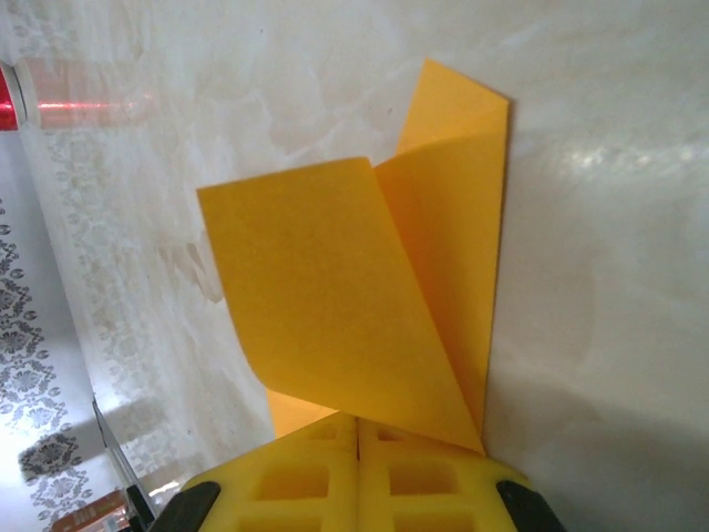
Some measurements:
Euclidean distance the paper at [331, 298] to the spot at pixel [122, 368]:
34.2 cm.
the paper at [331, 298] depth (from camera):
6.7 cm.
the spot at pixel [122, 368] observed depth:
34.6 cm.
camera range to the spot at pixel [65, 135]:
28.5 cm.
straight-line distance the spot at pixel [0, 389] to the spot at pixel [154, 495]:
34.7 cm.
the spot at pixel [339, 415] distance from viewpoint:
8.7 cm.
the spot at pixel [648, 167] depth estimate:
4.4 cm.
